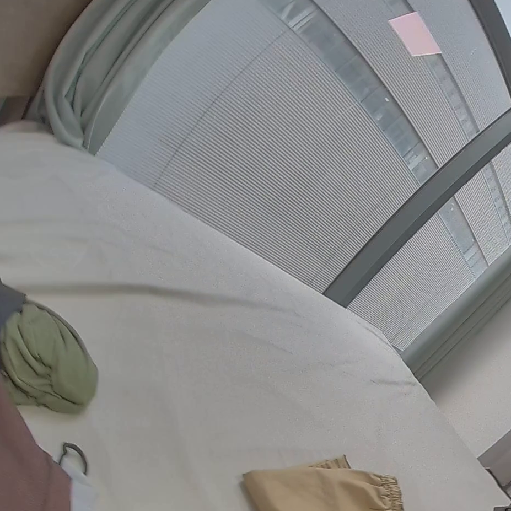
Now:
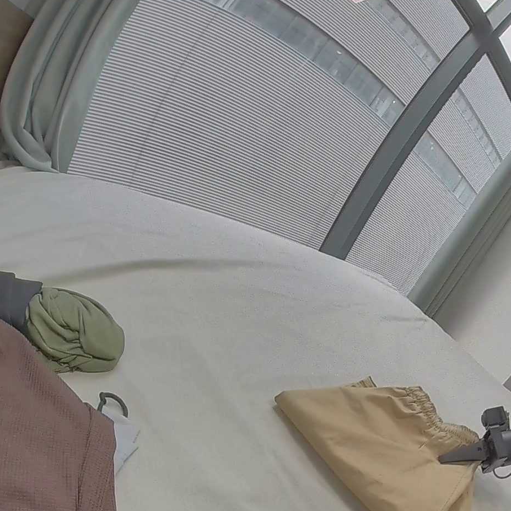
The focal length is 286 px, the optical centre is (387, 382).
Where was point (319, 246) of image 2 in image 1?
[324, 289]
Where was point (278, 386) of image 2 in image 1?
[248, 459]
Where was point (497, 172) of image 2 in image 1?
out of view
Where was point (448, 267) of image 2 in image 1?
[446, 331]
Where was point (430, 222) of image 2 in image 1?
[437, 285]
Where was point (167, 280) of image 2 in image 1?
[159, 311]
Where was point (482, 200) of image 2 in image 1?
[490, 272]
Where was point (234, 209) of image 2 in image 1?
[249, 234]
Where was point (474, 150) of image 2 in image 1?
[492, 223]
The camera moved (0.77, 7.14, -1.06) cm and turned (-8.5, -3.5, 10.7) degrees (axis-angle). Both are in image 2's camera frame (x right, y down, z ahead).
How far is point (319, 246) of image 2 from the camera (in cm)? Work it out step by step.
Match in image 1: (324, 289)
Lens distortion: too large to triangulate
Estimated depth ≈ 149.0 cm
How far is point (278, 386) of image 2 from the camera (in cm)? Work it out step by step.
Match in image 1: (248, 459)
Lens distortion: too large to triangulate
Estimated depth ≈ 38.4 cm
